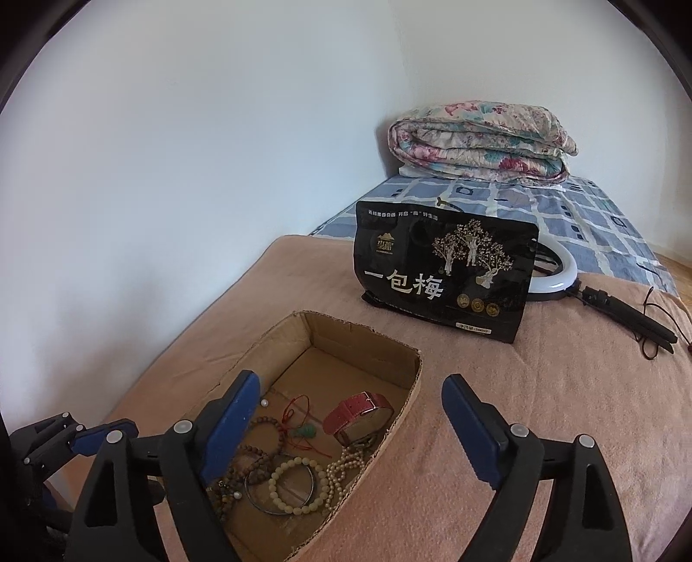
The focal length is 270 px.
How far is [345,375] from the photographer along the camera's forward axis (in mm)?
302

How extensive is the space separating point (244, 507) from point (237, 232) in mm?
501

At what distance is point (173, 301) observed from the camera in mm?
425

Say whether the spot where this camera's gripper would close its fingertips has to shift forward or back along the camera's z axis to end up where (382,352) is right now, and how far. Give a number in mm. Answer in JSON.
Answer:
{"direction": "forward", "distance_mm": 143}

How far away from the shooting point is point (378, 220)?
1.101 feet

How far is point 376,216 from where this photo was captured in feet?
1.10

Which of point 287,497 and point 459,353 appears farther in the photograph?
point 459,353

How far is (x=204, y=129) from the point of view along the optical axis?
0.38 metres

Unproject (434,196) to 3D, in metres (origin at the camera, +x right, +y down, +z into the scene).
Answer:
(0.274, -0.325, 0.760)

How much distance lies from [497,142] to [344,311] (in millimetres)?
868

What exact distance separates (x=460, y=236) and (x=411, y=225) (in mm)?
63

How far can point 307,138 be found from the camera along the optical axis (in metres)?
0.62

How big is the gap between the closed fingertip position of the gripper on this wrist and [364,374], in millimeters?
177

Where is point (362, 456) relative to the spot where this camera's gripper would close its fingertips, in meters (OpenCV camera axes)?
(0.013, 0.111, 0.092)

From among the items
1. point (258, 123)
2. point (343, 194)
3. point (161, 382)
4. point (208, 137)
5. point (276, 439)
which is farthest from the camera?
point (343, 194)

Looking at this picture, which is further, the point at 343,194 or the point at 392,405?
the point at 343,194

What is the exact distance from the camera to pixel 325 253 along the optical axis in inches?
21.35

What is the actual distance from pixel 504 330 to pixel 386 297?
0.17 m

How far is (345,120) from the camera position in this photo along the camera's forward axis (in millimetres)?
736

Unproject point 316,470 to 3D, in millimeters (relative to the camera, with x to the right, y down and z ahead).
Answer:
(-30, 164, 217)

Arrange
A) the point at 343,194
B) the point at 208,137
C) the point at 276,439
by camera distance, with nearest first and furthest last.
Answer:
the point at 276,439 → the point at 208,137 → the point at 343,194

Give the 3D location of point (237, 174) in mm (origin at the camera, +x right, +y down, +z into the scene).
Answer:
(-231, -265, 483)

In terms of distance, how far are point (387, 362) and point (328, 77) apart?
32.74 inches

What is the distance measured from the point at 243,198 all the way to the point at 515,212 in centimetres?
70.1

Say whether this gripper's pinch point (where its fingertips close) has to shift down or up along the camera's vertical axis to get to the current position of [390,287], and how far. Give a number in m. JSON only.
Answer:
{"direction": "up", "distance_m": 0.054}

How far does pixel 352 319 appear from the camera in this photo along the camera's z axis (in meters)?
0.38

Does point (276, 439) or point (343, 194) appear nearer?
point (276, 439)
